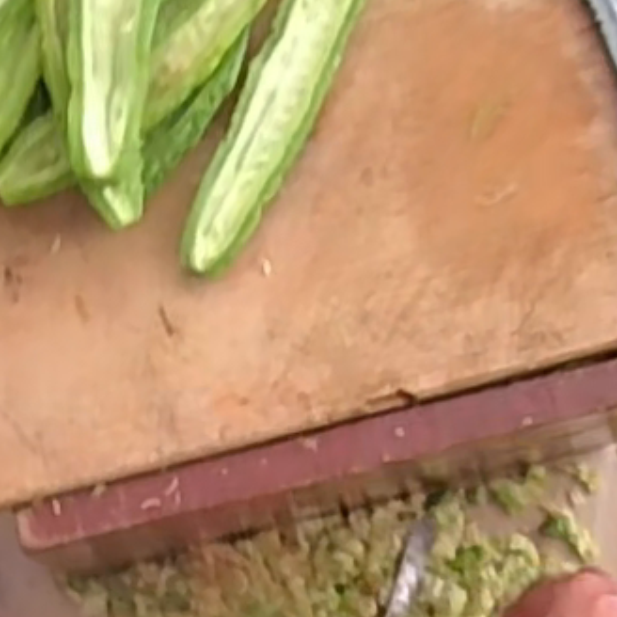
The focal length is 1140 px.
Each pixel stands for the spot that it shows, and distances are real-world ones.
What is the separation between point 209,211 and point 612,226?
0.563 feet

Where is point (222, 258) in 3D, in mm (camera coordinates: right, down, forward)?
(-36, -21, 485)

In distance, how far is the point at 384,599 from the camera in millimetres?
672

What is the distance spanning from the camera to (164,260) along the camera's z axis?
491mm

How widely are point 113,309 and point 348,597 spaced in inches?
10.77

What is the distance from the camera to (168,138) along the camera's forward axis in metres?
0.481

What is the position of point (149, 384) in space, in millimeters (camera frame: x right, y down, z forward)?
(-67, 32, 479)

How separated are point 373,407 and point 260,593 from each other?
0.225 metres

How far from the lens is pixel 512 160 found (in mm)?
516

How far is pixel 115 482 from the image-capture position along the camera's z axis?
47.0 cm

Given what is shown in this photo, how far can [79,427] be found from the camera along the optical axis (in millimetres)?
470

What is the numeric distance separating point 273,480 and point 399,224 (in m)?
0.123

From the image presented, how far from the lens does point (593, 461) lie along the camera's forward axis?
726 mm

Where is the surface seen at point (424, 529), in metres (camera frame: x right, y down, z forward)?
(0.069, 0.133, 0.689)

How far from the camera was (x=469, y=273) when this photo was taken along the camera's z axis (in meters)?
0.500

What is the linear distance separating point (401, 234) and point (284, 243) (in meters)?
0.050

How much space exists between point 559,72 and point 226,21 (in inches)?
5.85

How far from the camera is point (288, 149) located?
1.646 ft
